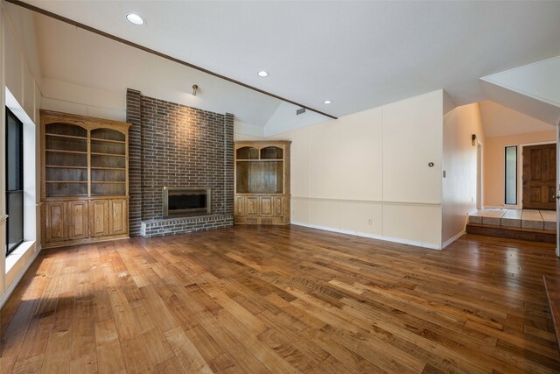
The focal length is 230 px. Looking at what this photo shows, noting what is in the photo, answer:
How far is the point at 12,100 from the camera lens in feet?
8.28

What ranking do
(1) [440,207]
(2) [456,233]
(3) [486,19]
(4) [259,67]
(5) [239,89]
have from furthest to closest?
(5) [239,89]
(2) [456,233]
(1) [440,207]
(4) [259,67]
(3) [486,19]

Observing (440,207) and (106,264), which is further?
(440,207)

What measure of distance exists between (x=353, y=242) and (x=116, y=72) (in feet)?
18.2

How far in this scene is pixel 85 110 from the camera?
4.47m

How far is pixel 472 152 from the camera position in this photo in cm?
570

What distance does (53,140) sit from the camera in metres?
4.16

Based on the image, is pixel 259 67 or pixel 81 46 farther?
pixel 81 46

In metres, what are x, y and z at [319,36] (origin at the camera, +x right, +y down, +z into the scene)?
(0.41, -1.56, 2.40)

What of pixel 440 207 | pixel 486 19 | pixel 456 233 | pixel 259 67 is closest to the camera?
pixel 486 19

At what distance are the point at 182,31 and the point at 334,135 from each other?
382 centimetres

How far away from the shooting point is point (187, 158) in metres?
5.73

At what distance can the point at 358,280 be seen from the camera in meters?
2.66

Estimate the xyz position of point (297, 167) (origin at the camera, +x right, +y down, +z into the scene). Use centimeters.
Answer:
(47, -53, 635)

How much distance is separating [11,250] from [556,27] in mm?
6541

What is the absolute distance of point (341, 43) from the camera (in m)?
2.52

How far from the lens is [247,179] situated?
272 inches

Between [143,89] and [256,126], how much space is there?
10.2 ft

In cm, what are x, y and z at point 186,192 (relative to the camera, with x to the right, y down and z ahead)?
(-232, 13, 579)

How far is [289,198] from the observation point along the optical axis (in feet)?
21.2

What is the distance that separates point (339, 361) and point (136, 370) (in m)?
1.21

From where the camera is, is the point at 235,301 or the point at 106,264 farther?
the point at 106,264

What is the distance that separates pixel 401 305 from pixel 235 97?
5547 mm
